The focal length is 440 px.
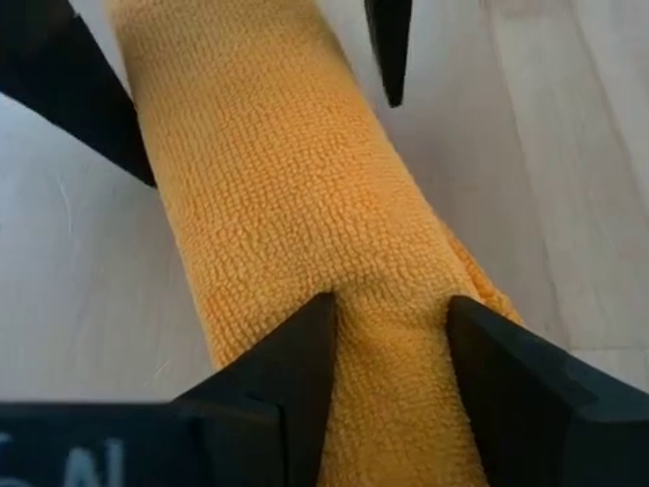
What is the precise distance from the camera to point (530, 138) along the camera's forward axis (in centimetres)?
14.5

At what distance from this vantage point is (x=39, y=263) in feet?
0.492

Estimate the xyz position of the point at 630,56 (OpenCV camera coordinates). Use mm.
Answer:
(113, -69, 155)

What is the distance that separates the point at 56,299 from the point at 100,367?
3.0 cm

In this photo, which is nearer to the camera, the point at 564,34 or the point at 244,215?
the point at 244,215

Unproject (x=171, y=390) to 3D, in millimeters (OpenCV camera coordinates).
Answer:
(-43, 41, 124)

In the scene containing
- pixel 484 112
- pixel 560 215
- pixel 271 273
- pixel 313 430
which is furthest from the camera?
pixel 484 112

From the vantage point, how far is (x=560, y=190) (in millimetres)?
135

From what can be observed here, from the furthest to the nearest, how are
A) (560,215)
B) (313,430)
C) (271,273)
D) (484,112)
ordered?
(484,112), (560,215), (271,273), (313,430)

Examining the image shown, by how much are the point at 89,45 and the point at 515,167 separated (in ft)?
0.435

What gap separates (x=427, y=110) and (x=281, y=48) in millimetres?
57

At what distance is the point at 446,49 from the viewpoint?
0.170m

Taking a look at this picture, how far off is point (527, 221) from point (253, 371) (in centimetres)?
10.2

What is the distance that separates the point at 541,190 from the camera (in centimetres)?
13.6

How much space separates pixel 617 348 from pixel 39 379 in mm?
162

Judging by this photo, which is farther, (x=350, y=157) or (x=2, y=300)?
(x=2, y=300)

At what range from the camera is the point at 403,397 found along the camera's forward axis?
9.3cm

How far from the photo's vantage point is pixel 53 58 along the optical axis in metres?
0.114

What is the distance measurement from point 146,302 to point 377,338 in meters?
0.077

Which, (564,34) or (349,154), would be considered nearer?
(349,154)

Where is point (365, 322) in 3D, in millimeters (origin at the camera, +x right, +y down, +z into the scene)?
(10, 18, 100)

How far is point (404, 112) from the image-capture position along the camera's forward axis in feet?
0.521

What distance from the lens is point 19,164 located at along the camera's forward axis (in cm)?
17.2
